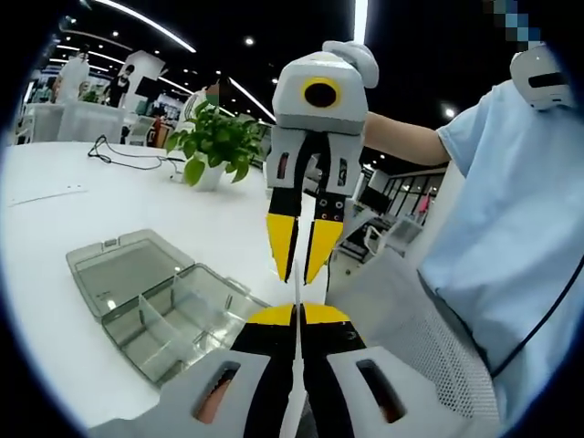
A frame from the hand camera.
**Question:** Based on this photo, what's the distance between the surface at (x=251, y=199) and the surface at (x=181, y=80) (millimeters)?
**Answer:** About 5426 mm.

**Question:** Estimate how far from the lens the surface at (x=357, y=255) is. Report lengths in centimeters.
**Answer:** About 307 cm.

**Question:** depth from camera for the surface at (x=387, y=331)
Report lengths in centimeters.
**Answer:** About 23 cm.

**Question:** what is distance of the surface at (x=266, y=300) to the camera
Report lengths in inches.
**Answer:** About 11 in.

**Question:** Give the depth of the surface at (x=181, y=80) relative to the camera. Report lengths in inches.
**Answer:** About 139 in.

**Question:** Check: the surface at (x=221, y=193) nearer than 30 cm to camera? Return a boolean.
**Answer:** False

